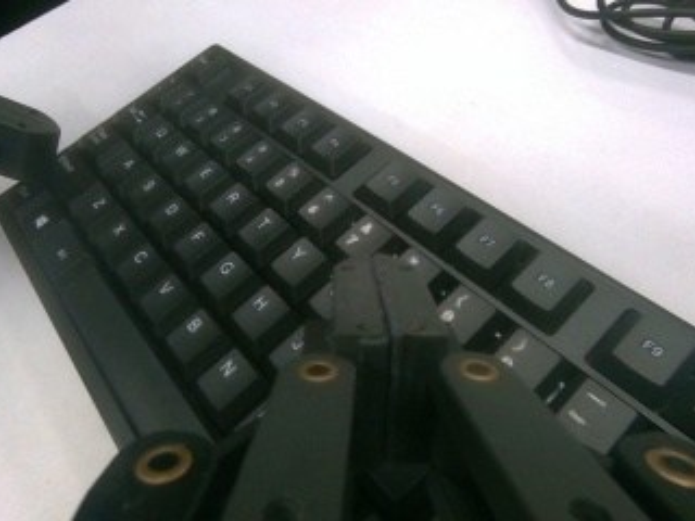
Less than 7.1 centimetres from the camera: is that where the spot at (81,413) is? no
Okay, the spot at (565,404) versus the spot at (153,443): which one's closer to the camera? the spot at (153,443)
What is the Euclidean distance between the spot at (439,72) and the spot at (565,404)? ~16.1 centimetres
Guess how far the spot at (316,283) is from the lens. ~14.3 centimetres
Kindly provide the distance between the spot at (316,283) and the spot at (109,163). ~11.3 centimetres
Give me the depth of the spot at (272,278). ~14.8 centimetres
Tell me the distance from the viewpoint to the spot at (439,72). ~21.7 centimetres
